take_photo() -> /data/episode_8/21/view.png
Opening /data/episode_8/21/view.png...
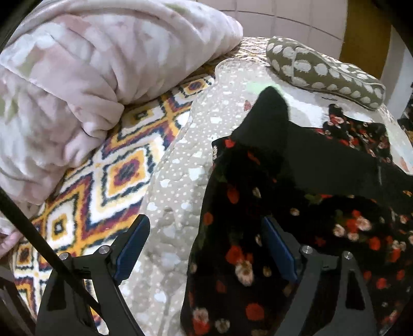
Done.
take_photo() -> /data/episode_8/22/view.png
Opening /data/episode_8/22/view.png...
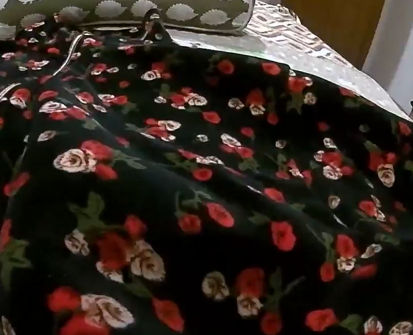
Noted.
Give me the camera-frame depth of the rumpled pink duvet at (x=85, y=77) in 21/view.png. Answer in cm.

Around 13.0 centimeters

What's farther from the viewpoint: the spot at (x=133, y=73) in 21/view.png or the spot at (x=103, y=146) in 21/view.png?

The spot at (x=103, y=146) in 21/view.png

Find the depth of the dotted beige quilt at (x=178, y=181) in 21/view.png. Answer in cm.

Around 18.0 centimeters

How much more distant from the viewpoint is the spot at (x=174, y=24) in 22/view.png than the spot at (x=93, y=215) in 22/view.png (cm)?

Around 40.0 centimeters

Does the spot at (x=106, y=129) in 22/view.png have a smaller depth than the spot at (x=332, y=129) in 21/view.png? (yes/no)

Yes

